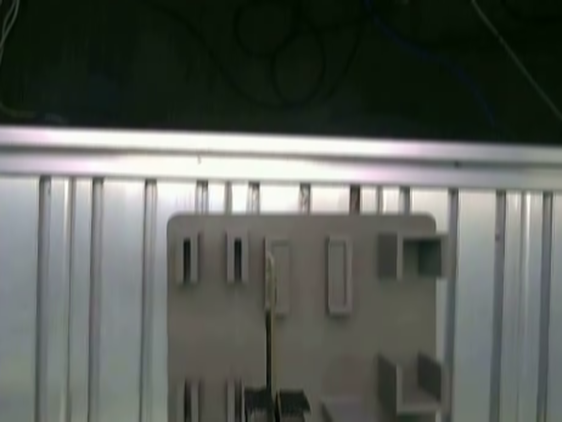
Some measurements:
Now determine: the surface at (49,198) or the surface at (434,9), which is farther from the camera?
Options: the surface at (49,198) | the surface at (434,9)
the surface at (434,9)
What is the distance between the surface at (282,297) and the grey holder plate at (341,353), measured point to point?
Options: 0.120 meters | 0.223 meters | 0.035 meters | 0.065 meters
0.065 meters
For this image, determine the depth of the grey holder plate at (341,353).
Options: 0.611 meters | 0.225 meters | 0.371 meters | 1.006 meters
0.371 meters
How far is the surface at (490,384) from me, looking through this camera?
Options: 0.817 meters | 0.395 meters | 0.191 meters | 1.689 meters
0.395 meters
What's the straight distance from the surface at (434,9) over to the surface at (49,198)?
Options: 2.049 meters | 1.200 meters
1.200 meters
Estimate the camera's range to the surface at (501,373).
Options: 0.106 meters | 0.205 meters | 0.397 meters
0.397 meters
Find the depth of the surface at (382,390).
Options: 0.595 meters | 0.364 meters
0.364 meters
